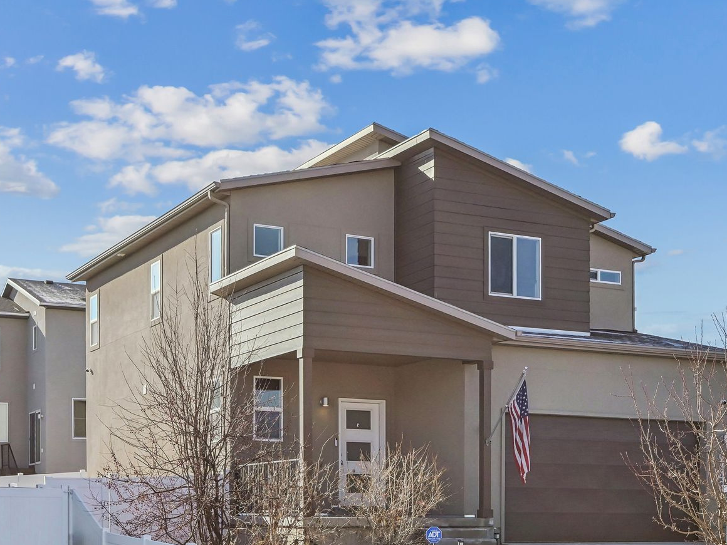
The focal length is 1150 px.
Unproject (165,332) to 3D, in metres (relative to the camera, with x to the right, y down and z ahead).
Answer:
(-3.45, 1.04, 20.12)

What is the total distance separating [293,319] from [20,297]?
74.6 ft

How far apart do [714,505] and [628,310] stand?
6842 millimetres

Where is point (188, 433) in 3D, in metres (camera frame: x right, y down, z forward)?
(-2.54, 2.34, 16.75)

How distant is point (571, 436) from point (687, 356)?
3.19 metres

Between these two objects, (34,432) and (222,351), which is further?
(34,432)

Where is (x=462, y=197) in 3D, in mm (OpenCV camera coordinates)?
(2059, -1559, 23972)

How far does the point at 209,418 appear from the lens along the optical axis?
56.3ft

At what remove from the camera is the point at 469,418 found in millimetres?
21192

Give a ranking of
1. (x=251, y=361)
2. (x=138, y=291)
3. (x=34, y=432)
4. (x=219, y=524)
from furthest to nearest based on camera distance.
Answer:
(x=34, y=432), (x=138, y=291), (x=251, y=361), (x=219, y=524)

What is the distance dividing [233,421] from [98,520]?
3692 mm

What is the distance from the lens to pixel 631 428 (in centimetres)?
2323

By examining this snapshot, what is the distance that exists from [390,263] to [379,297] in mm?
4688

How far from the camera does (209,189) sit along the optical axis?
2232 centimetres

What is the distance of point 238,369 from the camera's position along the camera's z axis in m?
20.1

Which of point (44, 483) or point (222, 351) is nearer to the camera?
point (222, 351)

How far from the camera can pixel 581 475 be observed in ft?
73.7

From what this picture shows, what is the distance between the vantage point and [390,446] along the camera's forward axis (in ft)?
73.0

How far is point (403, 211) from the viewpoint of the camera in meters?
24.6

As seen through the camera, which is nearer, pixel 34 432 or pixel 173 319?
pixel 173 319

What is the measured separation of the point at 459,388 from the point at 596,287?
8.40 metres

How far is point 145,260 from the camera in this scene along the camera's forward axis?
88.4ft

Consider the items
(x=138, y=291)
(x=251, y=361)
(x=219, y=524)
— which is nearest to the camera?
(x=219, y=524)
